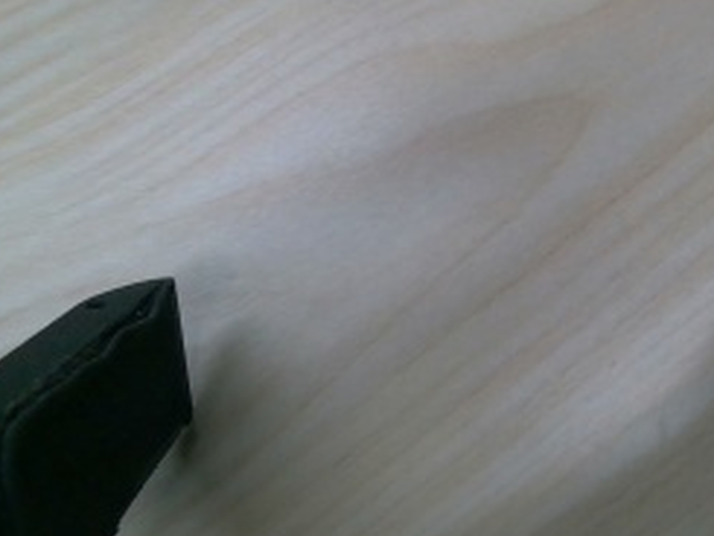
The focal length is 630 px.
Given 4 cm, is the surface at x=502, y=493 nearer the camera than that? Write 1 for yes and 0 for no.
0
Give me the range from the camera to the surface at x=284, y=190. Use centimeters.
10.8 cm
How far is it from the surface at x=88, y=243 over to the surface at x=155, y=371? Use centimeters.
4.0 cm
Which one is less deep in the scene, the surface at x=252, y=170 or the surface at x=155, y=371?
the surface at x=155, y=371
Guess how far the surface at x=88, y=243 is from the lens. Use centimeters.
11.1 cm
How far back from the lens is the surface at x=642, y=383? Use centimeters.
9.2 cm
